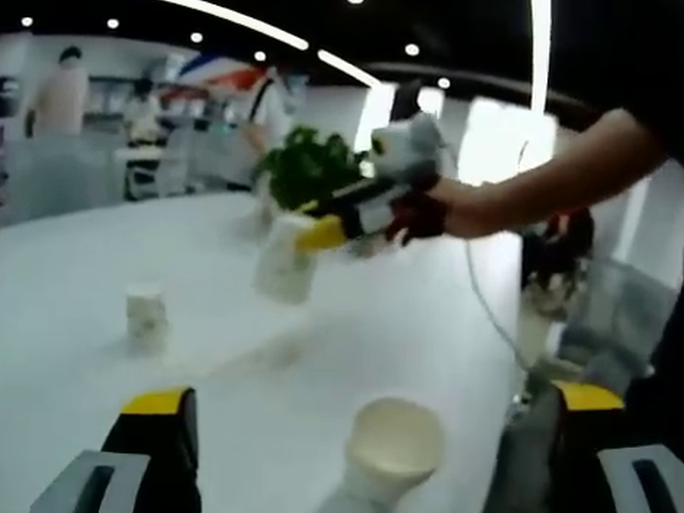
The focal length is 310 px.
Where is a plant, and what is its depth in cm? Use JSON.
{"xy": [308, 169], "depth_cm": 69.6}
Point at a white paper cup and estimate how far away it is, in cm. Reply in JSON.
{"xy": [395, 445], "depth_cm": 18.4}
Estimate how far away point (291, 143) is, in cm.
75.2
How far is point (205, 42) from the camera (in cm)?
380.0
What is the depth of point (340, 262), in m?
0.76
